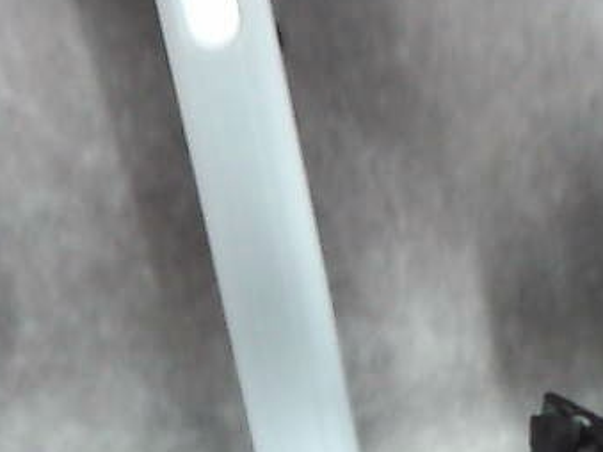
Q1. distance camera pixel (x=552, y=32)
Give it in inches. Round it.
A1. 6 inches

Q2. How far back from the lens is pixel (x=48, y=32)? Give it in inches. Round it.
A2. 6 inches

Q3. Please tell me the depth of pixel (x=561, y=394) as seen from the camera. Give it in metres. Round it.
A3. 0.16 metres

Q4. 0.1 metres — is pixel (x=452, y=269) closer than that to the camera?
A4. no

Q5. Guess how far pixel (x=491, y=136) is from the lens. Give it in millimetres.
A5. 162 millimetres

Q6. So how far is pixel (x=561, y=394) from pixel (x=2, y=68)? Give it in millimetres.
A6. 126 millimetres

